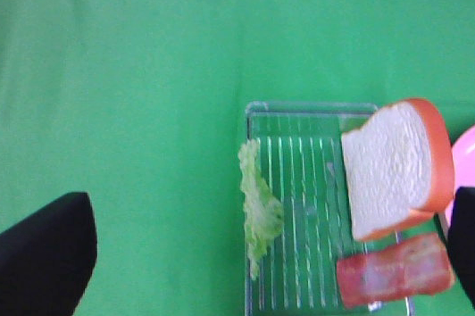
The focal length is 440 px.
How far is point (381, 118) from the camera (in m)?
0.39
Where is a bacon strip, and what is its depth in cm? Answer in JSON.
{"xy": [412, 267], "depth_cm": 35.4}
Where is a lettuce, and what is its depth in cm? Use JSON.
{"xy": [262, 208], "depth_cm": 41.8}
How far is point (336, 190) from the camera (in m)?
0.44
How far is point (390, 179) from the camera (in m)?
0.36
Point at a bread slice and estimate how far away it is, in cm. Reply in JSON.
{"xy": [397, 157], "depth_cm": 35.7}
